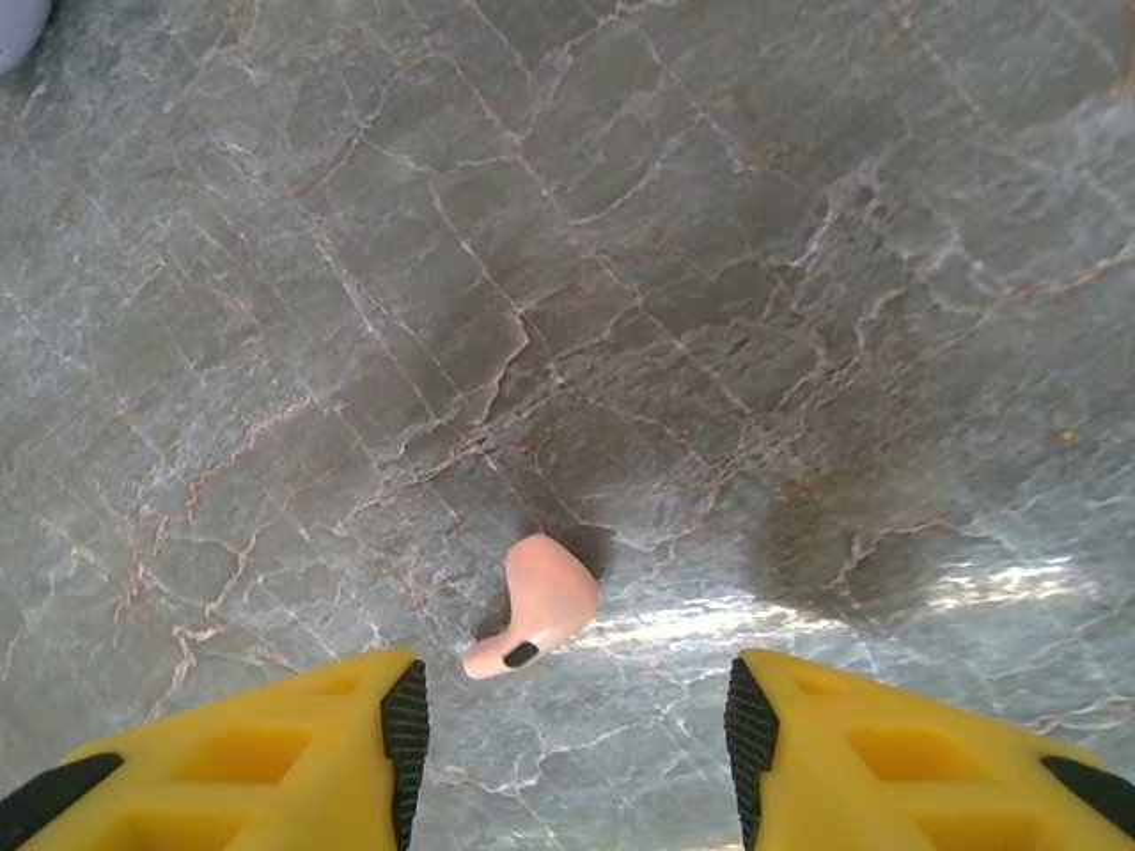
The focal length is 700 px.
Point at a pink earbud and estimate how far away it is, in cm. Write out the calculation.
Location: (554, 593)
Opposite edges: (516, 667), (566, 550)
Size in the image = sqrt((566 - 516)**2 + (667 - 550)**2) = 127 px
Real size ~ 2.1 cm
Depth = focal length * real size / size in the image = 700 * 2.1 / 127 = 11.6 cm
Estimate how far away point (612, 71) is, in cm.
8.9
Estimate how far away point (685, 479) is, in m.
0.103
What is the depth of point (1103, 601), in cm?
9.2
